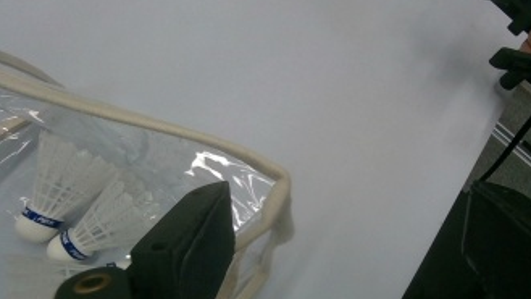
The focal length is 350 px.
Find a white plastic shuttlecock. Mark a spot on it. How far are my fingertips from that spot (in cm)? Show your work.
Where the fingertips would meet: pixel (344, 206), depth: about 11.4 cm
White plastic shuttlecock: pixel (118, 218), depth: about 25.2 cm
Ahead = object depth - fingertip depth = 25.2 - 11.4 = 13.8 cm
Right of the fingertips: about -15.2 cm
Down from the fingertips: about 1.9 cm
Total distance = sqrt(ahead^2 + right^2 + down^2) = sqrt(13.8^2 + (-15.2)^2 + 1.9^2) = 20.6 cm
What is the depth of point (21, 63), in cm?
30.9
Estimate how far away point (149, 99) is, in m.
0.340
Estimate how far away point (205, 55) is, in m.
0.376
